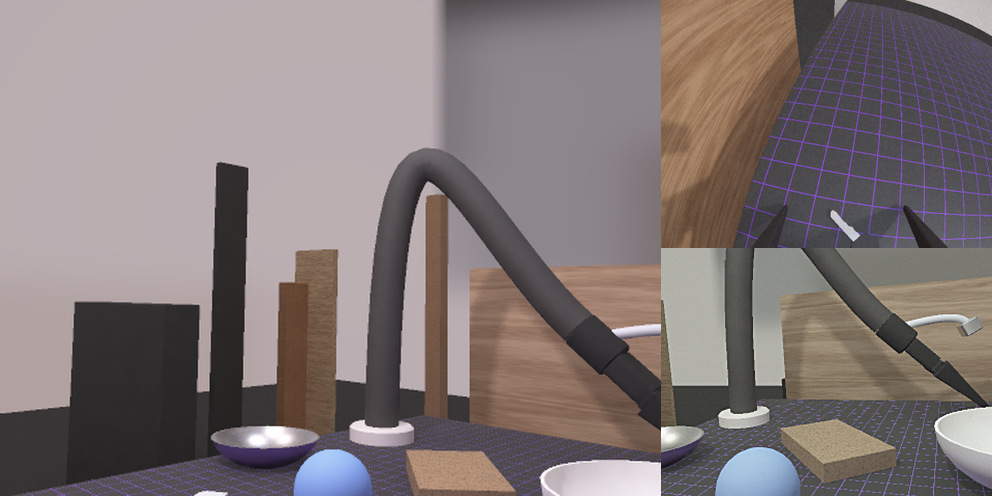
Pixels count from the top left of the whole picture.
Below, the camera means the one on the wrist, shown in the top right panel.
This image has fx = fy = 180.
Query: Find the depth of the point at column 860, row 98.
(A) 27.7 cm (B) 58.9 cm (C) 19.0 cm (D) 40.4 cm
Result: (C)
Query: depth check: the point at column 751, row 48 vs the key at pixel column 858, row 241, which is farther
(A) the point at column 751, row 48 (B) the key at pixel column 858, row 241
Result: (A)
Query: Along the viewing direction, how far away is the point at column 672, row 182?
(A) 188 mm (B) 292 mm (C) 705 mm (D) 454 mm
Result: (A)
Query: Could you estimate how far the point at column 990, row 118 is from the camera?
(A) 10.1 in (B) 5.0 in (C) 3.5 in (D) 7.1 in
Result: (D)
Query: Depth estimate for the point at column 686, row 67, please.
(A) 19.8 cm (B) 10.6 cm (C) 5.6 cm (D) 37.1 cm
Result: (A)
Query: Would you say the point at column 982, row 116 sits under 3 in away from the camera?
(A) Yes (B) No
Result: (B)
